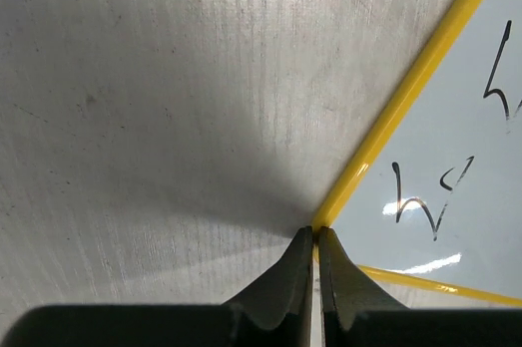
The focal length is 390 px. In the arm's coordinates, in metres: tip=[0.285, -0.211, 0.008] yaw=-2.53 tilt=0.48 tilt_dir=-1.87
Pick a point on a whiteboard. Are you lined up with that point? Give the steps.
Whiteboard: at (504, 152)
Where the gripper would land: (313, 231)
Offset right in the picture ≈ 0.089 m
Offset up in the picture ≈ 0.017 m
Picture right, in the arm's axes = (cos(yaw), sin(yaw)) = (cos(-2.53), sin(-2.53)) = (-0.819, -0.574)
Picture up, in the arm's axes = (-sin(yaw), cos(yaw)) = (0.574, -0.819)
Move = offset right × picture right + offset up × picture up = 0.089 × (-0.819, -0.574) + 0.017 × (0.574, -0.819) = (-0.063, -0.065) m
Goal = tip + move = (0.285, -0.211) + (-0.063, -0.065) = (0.222, -0.276) m
Length of the move = √((-0.063)² + (-0.065)²) = 0.091 m
Lined up (within 0.02 m)? 0.091 ≥ 0.02, so no
